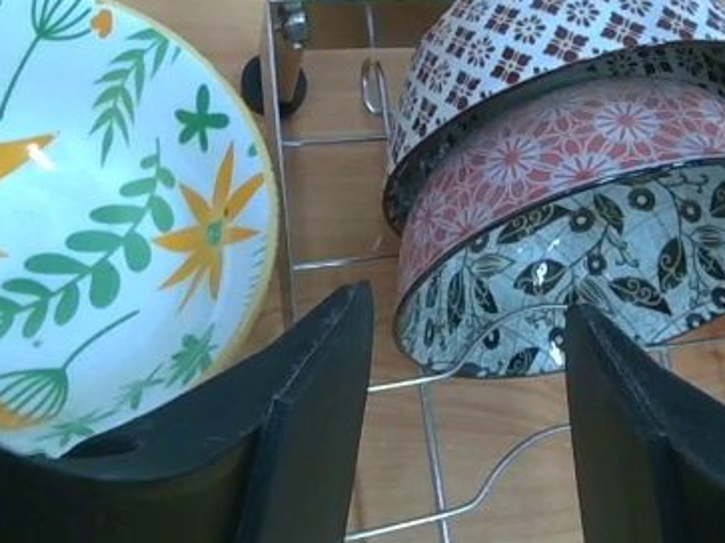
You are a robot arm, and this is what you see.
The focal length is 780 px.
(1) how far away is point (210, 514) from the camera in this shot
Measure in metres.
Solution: approximately 0.064 metres
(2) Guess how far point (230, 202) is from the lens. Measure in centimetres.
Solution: approximately 20.4 centimetres
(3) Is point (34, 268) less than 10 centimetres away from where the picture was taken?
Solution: no
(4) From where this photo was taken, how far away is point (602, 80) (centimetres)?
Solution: approximately 17.3 centimetres
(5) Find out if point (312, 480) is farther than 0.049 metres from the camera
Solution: yes
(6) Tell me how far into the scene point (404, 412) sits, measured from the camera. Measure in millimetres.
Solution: approximately 275 millimetres
